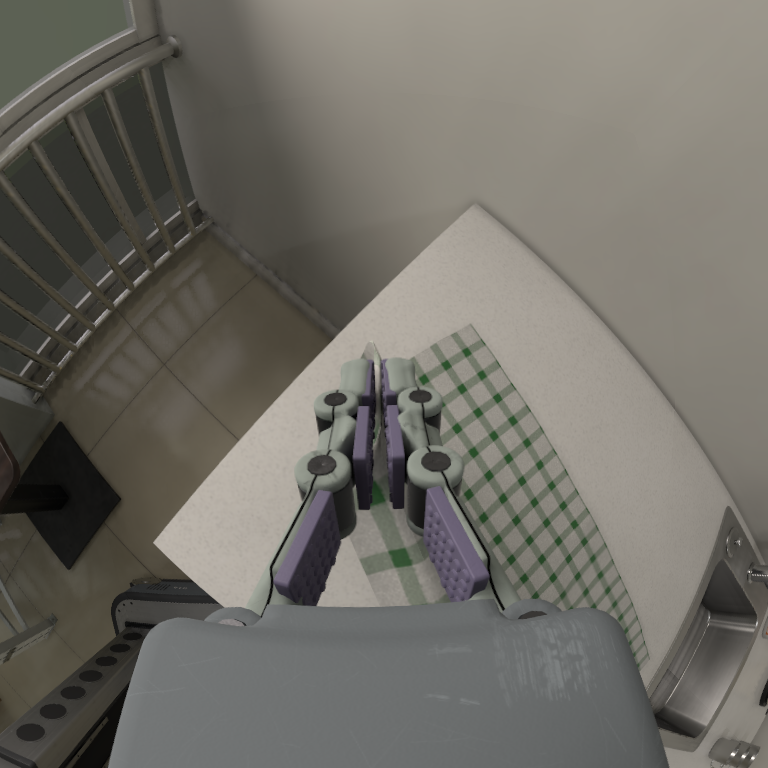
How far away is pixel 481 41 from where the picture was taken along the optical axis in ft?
0.955

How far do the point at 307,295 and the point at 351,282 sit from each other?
0.322 meters

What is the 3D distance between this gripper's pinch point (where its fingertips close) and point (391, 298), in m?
0.317

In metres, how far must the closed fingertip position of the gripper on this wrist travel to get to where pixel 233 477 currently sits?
0.274

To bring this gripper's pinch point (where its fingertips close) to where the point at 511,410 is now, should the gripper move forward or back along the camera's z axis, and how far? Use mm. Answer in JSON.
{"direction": "forward", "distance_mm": 295}

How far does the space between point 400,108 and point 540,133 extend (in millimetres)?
217

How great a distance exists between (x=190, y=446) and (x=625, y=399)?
49.67 inches

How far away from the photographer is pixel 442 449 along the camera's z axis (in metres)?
0.098

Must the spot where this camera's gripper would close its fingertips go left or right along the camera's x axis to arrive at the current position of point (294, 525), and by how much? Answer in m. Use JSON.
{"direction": "left", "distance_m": 0.018}

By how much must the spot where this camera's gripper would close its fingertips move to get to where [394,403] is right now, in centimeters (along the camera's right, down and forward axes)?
(0.6, -0.1, -1.3)

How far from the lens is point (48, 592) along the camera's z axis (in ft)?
2.829

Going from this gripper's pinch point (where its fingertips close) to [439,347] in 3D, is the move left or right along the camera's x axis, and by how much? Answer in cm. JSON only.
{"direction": "right", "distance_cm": 6.8}

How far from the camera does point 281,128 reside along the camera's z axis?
0.626 meters

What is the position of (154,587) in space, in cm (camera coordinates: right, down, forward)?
(-71.3, 63.2, 87.4)

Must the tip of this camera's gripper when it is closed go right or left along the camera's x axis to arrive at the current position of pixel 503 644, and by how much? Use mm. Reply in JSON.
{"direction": "right", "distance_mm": 18}

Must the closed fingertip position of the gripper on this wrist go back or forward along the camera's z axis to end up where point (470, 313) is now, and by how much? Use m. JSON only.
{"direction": "forward", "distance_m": 0.316}

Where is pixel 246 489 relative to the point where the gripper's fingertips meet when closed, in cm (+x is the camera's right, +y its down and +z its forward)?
(-13.8, 10.0, 21.0)

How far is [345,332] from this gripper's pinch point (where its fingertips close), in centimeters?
28.5

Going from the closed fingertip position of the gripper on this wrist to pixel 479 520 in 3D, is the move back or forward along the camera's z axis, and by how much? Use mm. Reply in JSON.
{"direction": "forward", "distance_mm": 254}

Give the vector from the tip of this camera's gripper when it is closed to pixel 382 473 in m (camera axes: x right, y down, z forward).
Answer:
(0.001, 0.028, 0.007)
